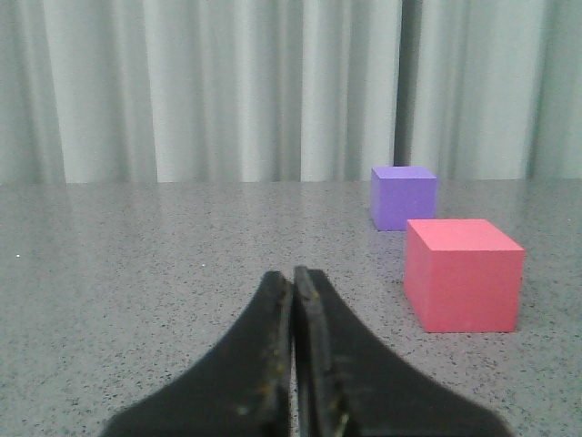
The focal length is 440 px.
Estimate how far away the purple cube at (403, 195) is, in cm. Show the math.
Real size ≈ 7.4 cm
Opposite edges: (402, 229), (404, 166)
Size in the image = sqrt((404 - 402)^2 + (229 - 166)^2) = 63 px
Depth = focal length * real size / size in the image = 440 * 7.4 / 63 = 51.7 cm
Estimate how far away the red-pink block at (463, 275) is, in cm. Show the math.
Real size ≈ 8.1 cm
Opposite edges: (405, 275), (520, 275)
Size in the image = 520 - 405 = 115 px
Depth = focal length * real size / size in the image = 440 * 8.1 / 115 = 31.0 cm
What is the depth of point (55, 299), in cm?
35.6
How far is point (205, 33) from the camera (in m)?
0.689
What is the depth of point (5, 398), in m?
0.249
